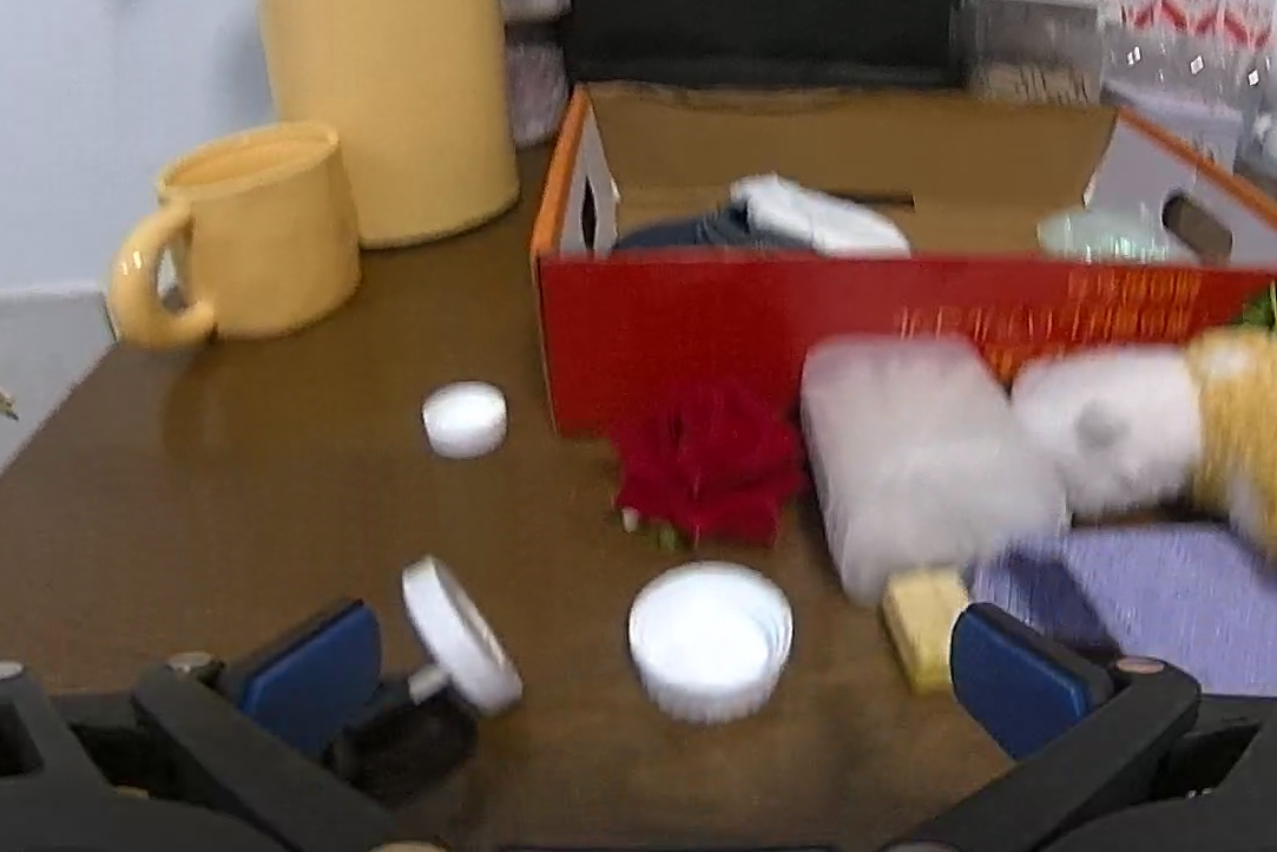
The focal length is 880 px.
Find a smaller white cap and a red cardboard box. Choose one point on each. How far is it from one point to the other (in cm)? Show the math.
Smaller white cap: pixel (466, 421), depth: about 30.4 cm
Red cardboard box: pixel (971, 176), depth: about 48.7 cm
Offset in the image plane: about 28.8 cm
Depth offset = 48.7 - 30.4 = 18.3 cm
Distance = sqrt(offset in the image plane^2 + depth offset^2) = sqrt(28.8^2 + 18.3^2) = 34.1 cm
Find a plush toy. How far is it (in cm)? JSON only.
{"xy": [1226, 421], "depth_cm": 23.2}
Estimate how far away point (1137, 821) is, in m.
0.060
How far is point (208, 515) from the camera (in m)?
0.278
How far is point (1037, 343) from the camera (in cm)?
29.1
